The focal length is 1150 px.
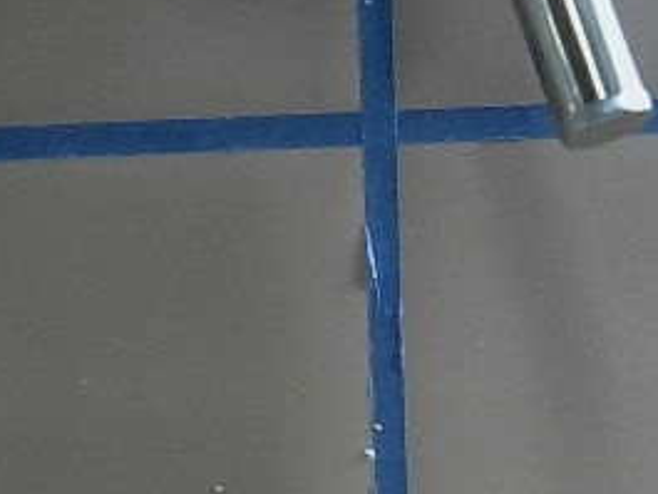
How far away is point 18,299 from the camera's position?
349 mm

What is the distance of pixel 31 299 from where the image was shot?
34.8 cm

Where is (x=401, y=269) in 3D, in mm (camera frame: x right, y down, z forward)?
(21, 6, 335)

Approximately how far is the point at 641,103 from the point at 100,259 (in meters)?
0.183

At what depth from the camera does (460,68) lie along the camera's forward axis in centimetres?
33.7

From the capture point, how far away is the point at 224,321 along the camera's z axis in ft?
1.119

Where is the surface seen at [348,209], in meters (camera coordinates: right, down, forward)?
(0.006, -0.011, 0.338)

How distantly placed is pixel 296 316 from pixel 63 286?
6.9cm

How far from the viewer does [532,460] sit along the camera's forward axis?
32.7 centimetres

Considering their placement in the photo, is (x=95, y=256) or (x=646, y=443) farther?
(x=95, y=256)

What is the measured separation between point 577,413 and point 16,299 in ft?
0.551

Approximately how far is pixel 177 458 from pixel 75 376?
3.8 centimetres

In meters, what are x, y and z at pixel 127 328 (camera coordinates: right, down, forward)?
(-0.059, 0.024, 0.344)

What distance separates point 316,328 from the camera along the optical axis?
1.107 feet

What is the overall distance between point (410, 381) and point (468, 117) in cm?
7.8

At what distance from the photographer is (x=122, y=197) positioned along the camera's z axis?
0.347 meters

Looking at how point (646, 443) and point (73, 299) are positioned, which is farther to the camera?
point (73, 299)

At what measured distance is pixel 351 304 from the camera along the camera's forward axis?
337 millimetres

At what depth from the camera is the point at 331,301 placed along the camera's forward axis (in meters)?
0.337

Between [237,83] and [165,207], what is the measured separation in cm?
4.2
